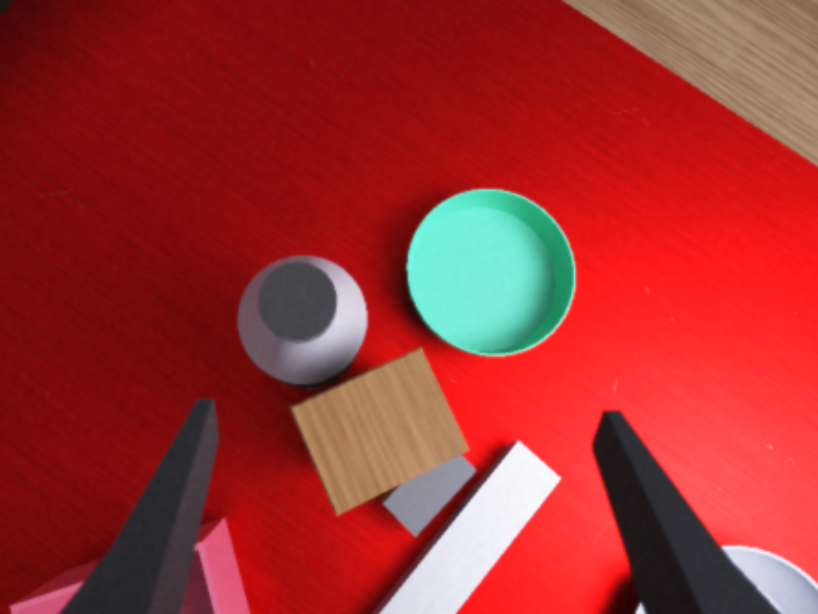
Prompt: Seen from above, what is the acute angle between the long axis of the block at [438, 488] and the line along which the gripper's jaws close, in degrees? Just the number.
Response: 46

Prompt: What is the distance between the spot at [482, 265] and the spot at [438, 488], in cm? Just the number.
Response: 14.1

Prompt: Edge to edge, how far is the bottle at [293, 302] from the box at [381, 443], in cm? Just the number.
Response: 0.6

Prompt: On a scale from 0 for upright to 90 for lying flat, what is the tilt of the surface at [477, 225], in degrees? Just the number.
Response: 90

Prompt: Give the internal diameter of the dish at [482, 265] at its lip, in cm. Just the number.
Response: 10.1

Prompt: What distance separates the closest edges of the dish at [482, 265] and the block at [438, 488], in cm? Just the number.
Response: 5.2

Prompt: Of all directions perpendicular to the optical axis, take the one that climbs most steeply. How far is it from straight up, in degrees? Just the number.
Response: 79

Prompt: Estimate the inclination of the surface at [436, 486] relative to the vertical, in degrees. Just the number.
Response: 90

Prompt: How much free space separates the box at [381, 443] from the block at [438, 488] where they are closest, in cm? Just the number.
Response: 1.2

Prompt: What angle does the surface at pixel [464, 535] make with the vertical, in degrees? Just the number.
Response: 90

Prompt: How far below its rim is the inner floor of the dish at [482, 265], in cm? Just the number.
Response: 2.3

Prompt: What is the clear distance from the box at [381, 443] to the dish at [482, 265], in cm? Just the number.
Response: 3.4

